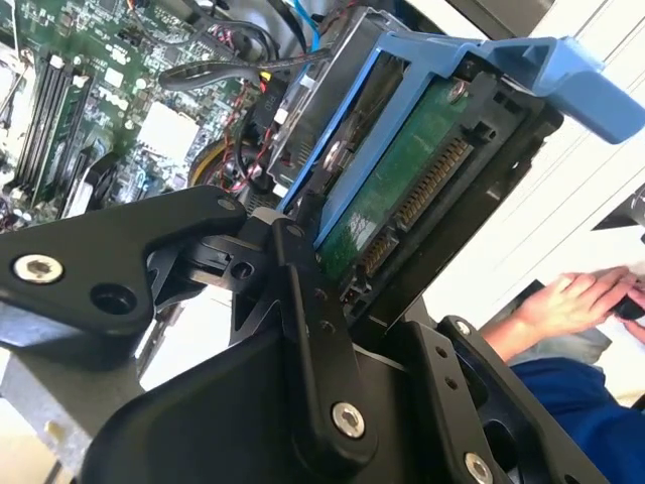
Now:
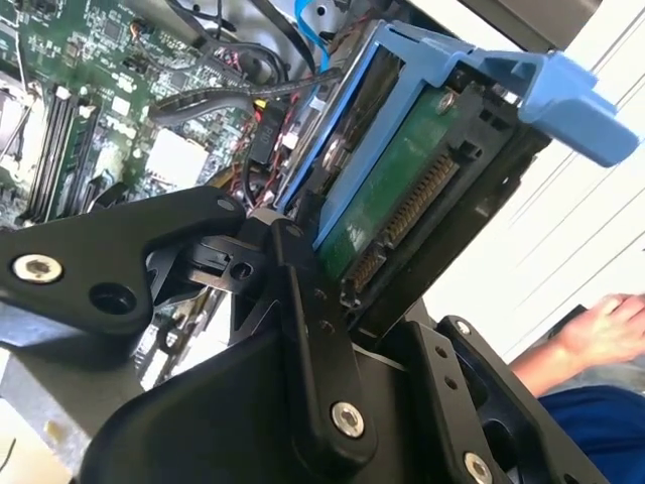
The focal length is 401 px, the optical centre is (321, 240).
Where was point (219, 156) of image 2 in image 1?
[209, 130]
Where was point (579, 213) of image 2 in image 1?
[538, 193]
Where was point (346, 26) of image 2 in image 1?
[335, 10]
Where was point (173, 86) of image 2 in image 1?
[167, 60]
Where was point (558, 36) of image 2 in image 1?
[519, 28]
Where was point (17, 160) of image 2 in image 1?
[6, 128]
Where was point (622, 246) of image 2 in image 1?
[574, 225]
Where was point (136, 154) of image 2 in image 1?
[128, 126]
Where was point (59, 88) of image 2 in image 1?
[54, 57]
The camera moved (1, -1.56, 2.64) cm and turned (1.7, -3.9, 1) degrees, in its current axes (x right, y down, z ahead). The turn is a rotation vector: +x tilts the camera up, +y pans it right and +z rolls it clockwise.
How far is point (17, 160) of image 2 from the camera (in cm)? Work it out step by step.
In image 1: (6, 128)
Lens distortion: small
Corrected for the turn = (6, 128) rotated by (-1.7, 3.9, -1) degrees = (48, 151)
Parallax in x = 48 − 17 = 31 px
Pixels from centre = 48 − 321 = -273 px
Depth = (focal length × move right − pixels from centre × move ahead) / parallax = (401 × 1 − (-273) × 2.64) / 31 = (401 − (-720.72)) / 31 = 1121.72 / 31 = 36.2 cm
